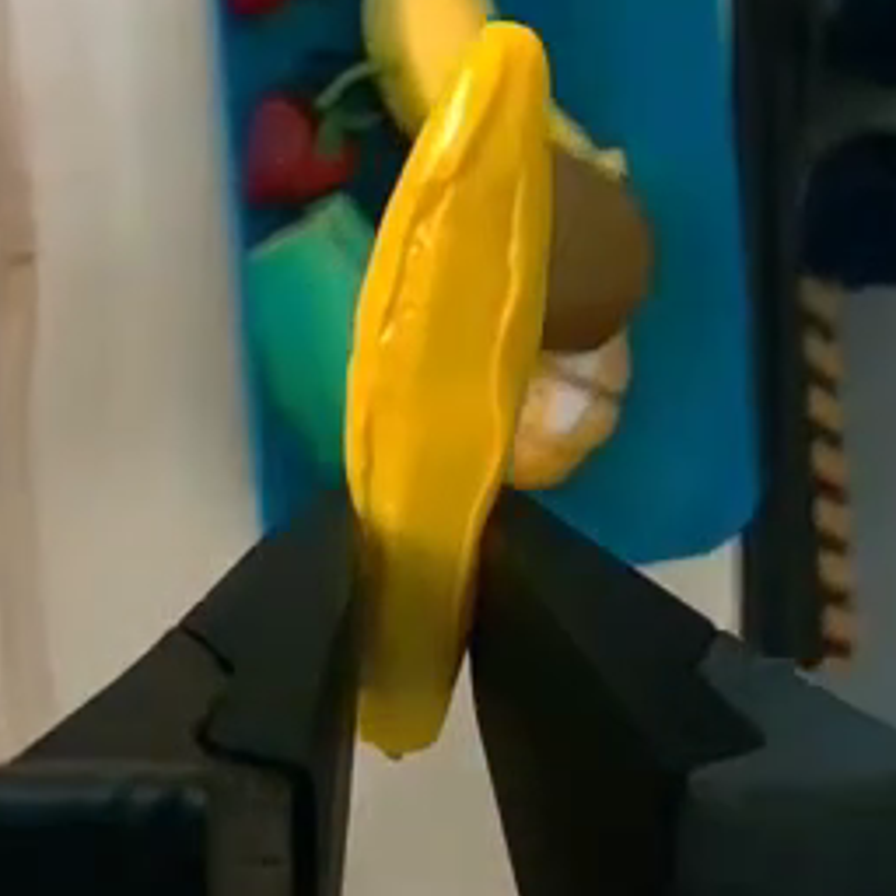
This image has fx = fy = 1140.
### Ignore everything else; how wide is the strawberry at (x=299, y=159) (millimetres)? Return JSON.
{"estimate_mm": 27}

### From the camera's point of view, is the strawberry at (x=299, y=159) or the yellow banana at (x=463, y=243) farther away? Return JSON.
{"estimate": "strawberry"}

